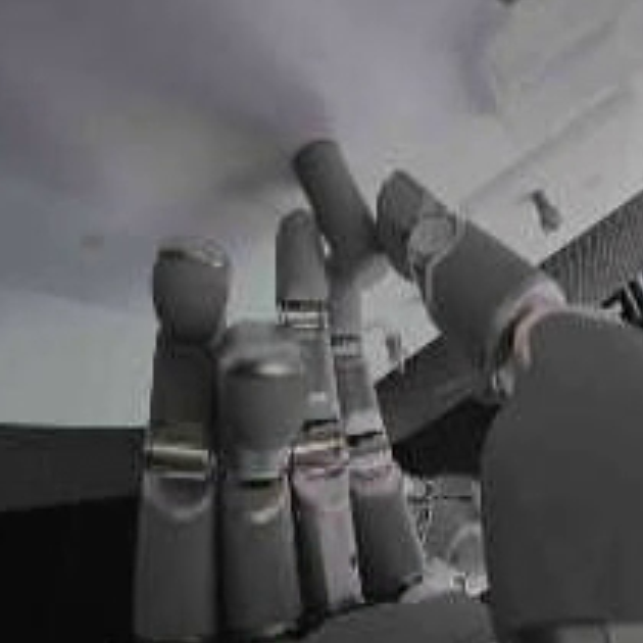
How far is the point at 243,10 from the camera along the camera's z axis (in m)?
0.09

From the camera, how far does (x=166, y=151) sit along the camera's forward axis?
0.377 feet

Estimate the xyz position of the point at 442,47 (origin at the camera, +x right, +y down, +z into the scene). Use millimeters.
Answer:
(36, -74, 122)

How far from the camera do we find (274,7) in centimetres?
9.5

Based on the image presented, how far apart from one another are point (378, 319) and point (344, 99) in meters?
0.17

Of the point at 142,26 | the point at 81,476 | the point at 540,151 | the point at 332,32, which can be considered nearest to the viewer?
the point at 142,26

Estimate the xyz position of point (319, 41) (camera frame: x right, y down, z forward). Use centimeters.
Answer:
(-0.3, -6.2, 10.7)

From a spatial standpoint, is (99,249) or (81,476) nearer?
(99,249)

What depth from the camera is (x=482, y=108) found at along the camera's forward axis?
0.498 feet

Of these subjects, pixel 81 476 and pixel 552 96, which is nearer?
pixel 552 96

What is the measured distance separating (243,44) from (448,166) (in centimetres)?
11.0

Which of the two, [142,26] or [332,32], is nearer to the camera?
[142,26]

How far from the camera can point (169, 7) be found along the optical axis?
0.09 metres

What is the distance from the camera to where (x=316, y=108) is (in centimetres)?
12.5

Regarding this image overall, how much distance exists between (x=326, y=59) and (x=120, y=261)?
3.42 inches

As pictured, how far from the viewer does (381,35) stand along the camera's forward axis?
0.11 metres

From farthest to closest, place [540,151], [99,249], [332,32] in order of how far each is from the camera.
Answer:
1. [540,151]
2. [99,249]
3. [332,32]

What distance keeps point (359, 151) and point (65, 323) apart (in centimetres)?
12.6

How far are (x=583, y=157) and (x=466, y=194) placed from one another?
0.252ft

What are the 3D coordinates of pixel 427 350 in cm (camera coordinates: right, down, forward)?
(10.5, 2.3, 40.2)

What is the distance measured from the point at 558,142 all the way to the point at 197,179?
17.1 cm

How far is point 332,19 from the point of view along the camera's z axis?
0.339 ft

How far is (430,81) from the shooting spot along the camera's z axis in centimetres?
13.3
